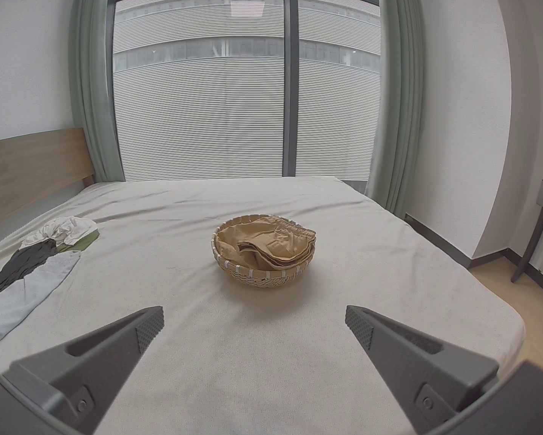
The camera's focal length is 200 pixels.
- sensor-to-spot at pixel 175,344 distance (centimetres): 30.9
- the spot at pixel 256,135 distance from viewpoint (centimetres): 144.9
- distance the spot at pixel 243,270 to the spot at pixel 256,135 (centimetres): 127.8
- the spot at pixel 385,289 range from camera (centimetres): 46.1
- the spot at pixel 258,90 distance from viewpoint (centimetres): 131.9
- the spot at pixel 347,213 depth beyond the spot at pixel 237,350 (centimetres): 57.6
